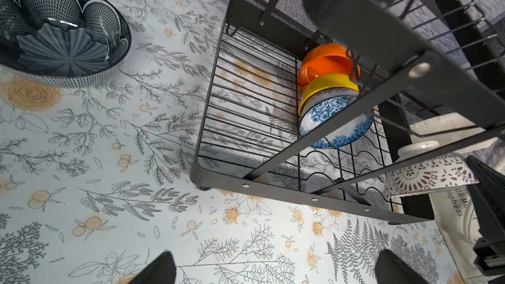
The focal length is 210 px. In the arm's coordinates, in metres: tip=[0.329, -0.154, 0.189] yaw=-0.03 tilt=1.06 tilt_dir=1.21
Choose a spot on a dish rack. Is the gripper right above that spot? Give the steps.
Dish rack: pixel (437, 64)
Going straight down, the gripper lands at: (194, 262)
Gap right in the picture ≈ 0.040 m
Gap up in the picture ≈ 0.069 m
Picture right, in the arm's axes = (cos(yaw), sin(yaw)) = (cos(-0.03), sin(-0.03)) = (1.000, -0.030)
Picture up, in the arm's axes = (-sin(yaw), cos(yaw)) = (0.030, 1.000)
Move = gap right · picture right + gap up · picture up = 0.040 · (1.000, -0.030) + 0.069 · (0.030, 1.000) = (0.042, 0.068) m
New position = tip + move = (0.329, -0.154) + (0.042, 0.068) = (0.371, -0.086) m
Distance to move = √(0.042² + 0.068²) = 0.080 m
Lined up (within 0.02 m)? 0.080 ≥ 0.02, so no
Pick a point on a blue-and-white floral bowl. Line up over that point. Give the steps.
Blue-and-white floral bowl: pixel (330, 100)
Going straight down, the gripper lands at: (194, 262)
Gap right in the picture ≈ 0.129 m
Gap up in the picture ≈ 0.186 m
Picture right, in the arm's axes = (cos(yaw), sin(yaw)) = (cos(-0.03), sin(-0.03)) = (1.000, -0.030)
Picture up, in the arm's axes = (-sin(yaw), cos(yaw)) = (0.030, 1.000)
Move = gap right · picture right + gap up · picture up = 0.129 · (1.000, -0.030) + 0.186 · (0.030, 1.000) = (0.135, 0.182) m
New position = tip + move = (0.329, -0.154) + (0.135, 0.182) = (0.464, 0.028) m
Distance to move = √(0.135² + 0.182²) = 0.227 m
Lined up before the move (within 0.02 m)? 0.227 ≥ 0.02, so no
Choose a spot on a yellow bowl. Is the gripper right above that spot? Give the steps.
Yellow bowl: pixel (330, 80)
Going straight down, the gripper lands at: (194, 262)
Gap right in the picture ≈ 0.135 m
Gap up in the picture ≈ 0.224 m
Picture right, in the arm's axes = (cos(yaw), sin(yaw)) = (cos(-0.03), sin(-0.03)) = (1.000, -0.030)
Picture up, in the arm's axes = (-sin(yaw), cos(yaw)) = (0.030, 1.000)
Move = gap right · picture right + gap up · picture up = 0.135 · (1.000, -0.030) + 0.224 · (0.030, 1.000) = (0.142, 0.220) m
New position = tip + move = (0.329, -0.154) + (0.142, 0.220) = (0.471, 0.066) m
Distance to move = √(0.142² + 0.220²) = 0.262 m
Lined up (within 0.02 m)? 0.262 ≥ 0.02, so no
